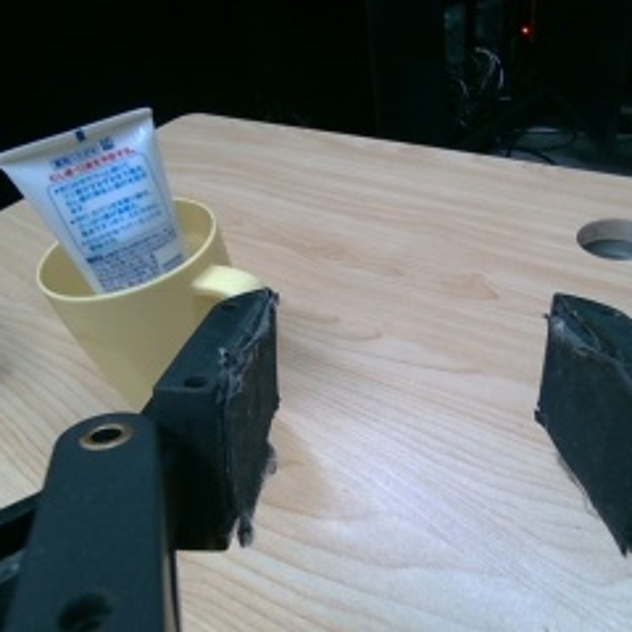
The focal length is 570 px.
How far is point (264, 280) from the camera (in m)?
0.408
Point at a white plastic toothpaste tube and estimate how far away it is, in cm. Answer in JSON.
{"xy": [85, 175], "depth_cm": 23.5}
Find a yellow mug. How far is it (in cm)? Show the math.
Location: (130, 325)
Endpoints: (77, 341), (219, 233)
Apparent span = sqrt((219 - 77)^2 + (341 - 233)^2) = 178 px
Actual span ≈ 8.1 cm
Depth = focal length * actual span / apparent span = 570 * 8.1 / 178 = 25.9 cm
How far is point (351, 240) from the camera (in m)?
0.431
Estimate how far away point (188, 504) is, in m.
0.076
